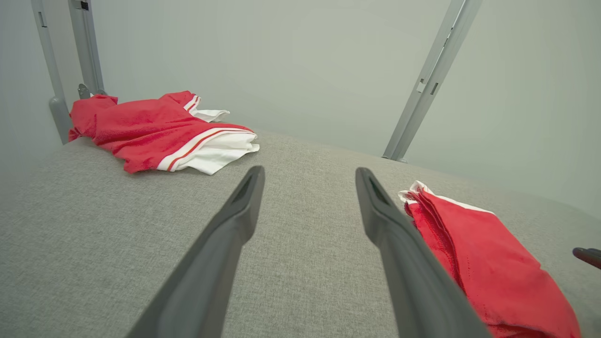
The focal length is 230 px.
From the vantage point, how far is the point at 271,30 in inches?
24.59

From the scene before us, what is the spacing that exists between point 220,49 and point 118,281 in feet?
2.13

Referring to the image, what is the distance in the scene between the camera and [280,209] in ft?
0.88

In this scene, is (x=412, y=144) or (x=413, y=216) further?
(x=412, y=144)

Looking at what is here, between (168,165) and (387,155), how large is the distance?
687mm

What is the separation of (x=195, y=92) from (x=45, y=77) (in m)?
0.38

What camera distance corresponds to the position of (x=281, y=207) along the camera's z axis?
269 mm

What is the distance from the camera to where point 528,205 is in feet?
1.42

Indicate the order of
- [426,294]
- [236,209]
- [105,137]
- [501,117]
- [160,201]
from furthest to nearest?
[501,117]
[105,137]
[160,201]
[236,209]
[426,294]

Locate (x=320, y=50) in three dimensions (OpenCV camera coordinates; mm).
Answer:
(59, -313, 640)

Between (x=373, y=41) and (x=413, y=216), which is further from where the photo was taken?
(x=373, y=41)

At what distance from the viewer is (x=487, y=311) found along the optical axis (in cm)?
17.1

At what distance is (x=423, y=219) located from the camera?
0.795ft

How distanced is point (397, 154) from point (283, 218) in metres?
0.64

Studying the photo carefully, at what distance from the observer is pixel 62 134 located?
645 mm

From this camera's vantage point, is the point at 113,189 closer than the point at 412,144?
Yes

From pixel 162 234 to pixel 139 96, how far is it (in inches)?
28.92

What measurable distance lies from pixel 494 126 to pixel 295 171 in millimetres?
733

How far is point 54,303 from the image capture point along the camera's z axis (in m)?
0.15

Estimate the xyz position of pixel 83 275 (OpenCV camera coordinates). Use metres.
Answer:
(-0.170, 0.090, 0.171)

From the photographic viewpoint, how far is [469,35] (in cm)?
59.2

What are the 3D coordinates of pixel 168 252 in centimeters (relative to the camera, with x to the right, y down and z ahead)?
(-11.7, 8.0, 20.0)

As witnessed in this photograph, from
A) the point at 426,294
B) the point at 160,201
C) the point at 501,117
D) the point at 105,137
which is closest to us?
the point at 426,294
